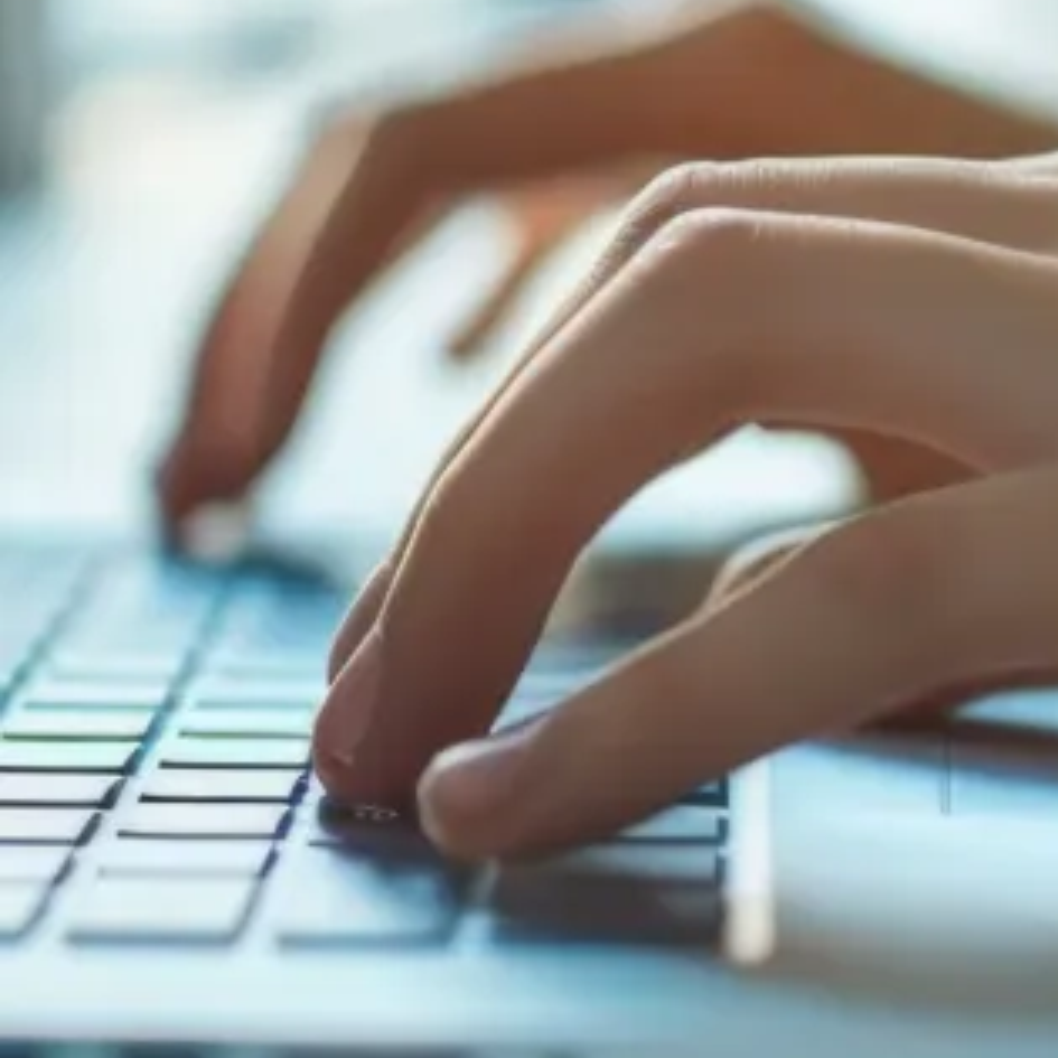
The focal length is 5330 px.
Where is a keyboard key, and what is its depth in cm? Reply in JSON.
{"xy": [609, 898], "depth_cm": 57.5}
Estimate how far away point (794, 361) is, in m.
0.611
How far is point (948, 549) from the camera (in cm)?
59.1
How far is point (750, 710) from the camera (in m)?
0.585
